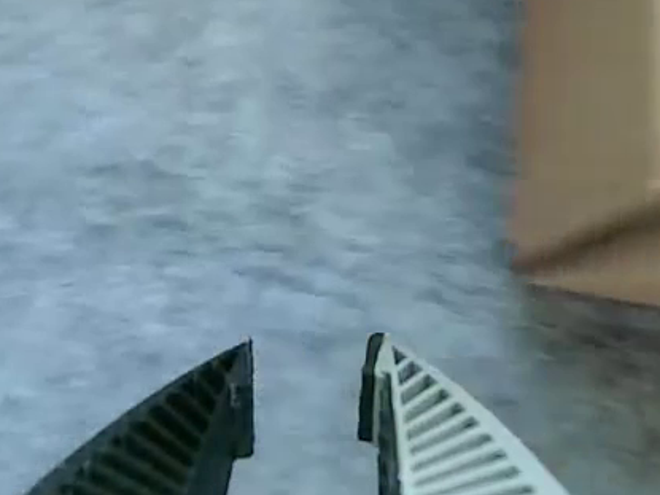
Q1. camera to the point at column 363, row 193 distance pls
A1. 14.6 centimetres from the camera.

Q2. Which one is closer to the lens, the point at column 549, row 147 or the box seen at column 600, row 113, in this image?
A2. That's the box seen at column 600, row 113.

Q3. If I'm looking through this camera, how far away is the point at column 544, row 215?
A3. The depth is 12.7 centimetres.

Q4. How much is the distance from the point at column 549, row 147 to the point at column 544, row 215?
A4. About 1.2 centimetres apart.

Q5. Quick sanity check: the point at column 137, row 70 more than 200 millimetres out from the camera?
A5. no

